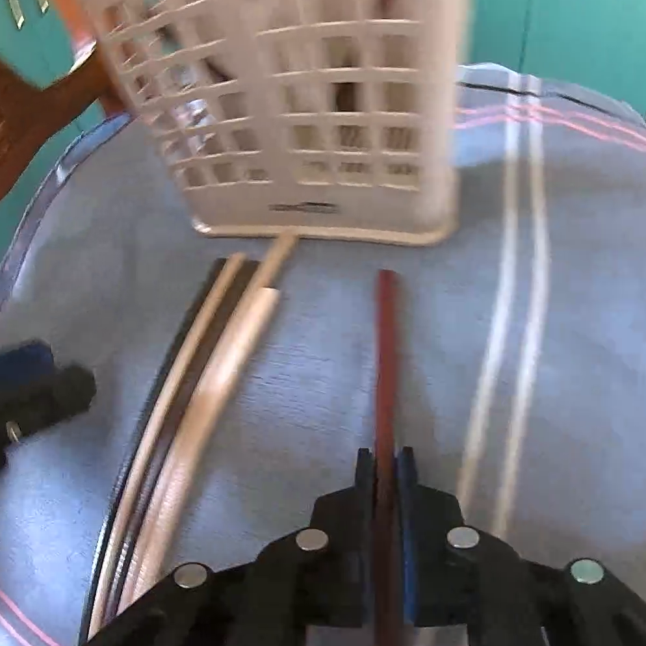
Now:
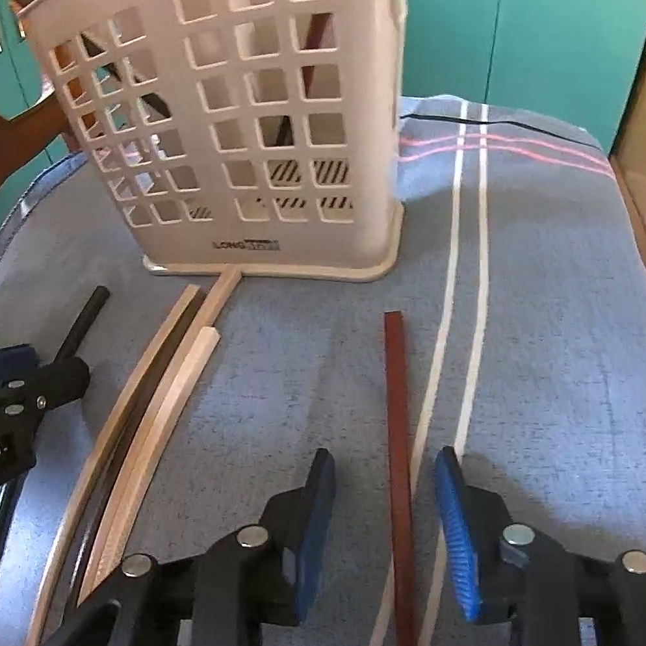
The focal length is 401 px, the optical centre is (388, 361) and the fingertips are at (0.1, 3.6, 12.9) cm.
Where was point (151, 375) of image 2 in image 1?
[205, 344]
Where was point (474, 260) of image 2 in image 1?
[530, 232]
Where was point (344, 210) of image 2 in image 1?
[407, 176]
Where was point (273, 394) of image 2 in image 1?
[334, 363]
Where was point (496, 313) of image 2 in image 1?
[552, 286]
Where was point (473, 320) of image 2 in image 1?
[531, 292]
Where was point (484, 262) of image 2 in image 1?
[541, 235]
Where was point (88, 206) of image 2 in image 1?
[130, 170]
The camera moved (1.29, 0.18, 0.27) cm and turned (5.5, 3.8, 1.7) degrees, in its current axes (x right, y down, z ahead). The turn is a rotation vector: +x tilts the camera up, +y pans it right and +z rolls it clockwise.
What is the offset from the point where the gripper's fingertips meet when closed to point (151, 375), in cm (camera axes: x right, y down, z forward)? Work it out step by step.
Same point in image 1: (205, 344)
Lens distortion: too large to triangulate
Estimated depth ≈ 14.5 cm
Right of the camera ≈ -9.8 cm
Down from the camera ≈ 0.6 cm
From the fingertips = (right, down, depth) − fingertips = (-9.8, 0.6, 14.5) − (0.1, 3.6, 12.9) = (-9.9, -3.0, 1.6) cm
Between the fingers? no
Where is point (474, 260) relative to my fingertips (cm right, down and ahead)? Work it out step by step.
Same point in image 1: (530, 232)
Lens distortion: too large to triangulate
Estimated depth ≈ 16.9 cm
Right of the camera ≈ 3.8 cm
Down from the camera ≈ -4.4 cm
From the fingertips = (right, down, depth) − fingertips = (3.8, -4.4, 16.9) − (0.1, 3.6, 12.9) = (3.7, -8.0, 4.0) cm
Between the fingers? no
